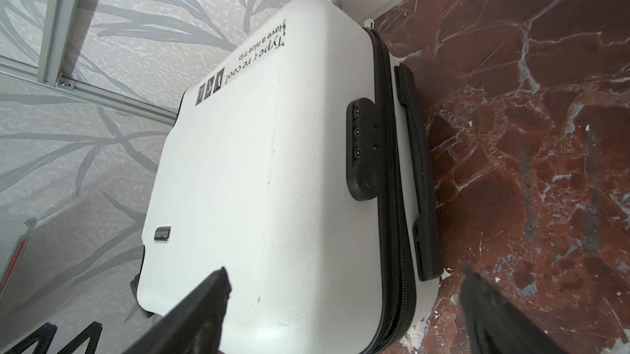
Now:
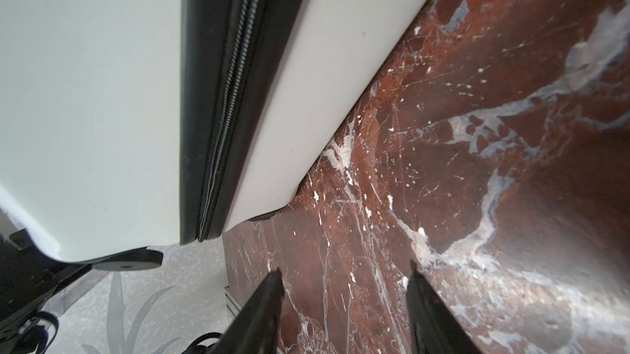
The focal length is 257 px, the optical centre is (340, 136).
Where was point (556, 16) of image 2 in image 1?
[592, 326]
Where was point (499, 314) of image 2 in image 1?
out of view
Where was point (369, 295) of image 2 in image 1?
out of view
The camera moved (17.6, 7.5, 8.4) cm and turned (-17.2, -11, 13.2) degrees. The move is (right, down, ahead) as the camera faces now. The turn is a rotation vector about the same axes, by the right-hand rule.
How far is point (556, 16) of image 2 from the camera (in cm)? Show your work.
Same point in image 1: (592, 326)
Lens distortion: small, but non-square pixels can throw off triangulation
Estimated depth ≈ 10.4 cm
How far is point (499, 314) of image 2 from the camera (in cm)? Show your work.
Same point in image 1: out of view, so can't triangulate
Estimated depth ≈ 13.1 cm
